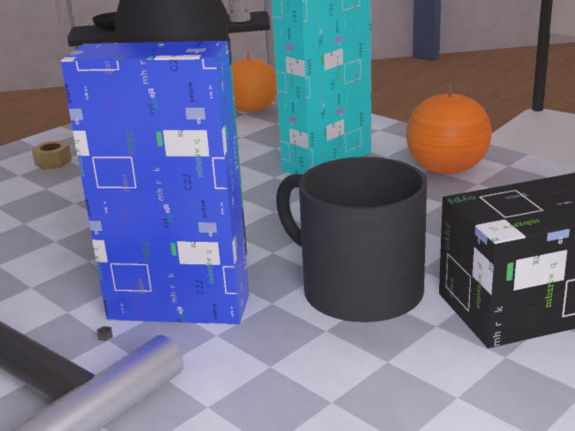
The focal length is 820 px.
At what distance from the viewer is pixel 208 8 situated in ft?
1.74

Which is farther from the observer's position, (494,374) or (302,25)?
(302,25)

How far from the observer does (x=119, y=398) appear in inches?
17.98

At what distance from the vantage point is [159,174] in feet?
1.65

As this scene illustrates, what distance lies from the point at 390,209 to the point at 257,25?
216.1 centimetres

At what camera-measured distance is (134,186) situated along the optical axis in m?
0.51

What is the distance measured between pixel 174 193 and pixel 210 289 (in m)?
0.07

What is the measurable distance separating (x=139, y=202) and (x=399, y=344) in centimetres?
18.6

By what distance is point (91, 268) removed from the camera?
0.62 m

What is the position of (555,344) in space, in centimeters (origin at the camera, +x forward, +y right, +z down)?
(51.2, 16.6, 8.0)

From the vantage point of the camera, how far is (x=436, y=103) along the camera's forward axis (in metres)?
0.72

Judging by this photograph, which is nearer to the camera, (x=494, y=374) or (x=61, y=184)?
(x=494, y=374)

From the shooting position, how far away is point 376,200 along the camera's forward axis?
23.24 inches

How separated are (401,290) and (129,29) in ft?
0.80

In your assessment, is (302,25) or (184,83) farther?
(302,25)

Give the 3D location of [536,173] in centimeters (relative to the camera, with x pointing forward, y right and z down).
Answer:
(74.0, 22.3, -3.8)

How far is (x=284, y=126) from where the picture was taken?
749 mm
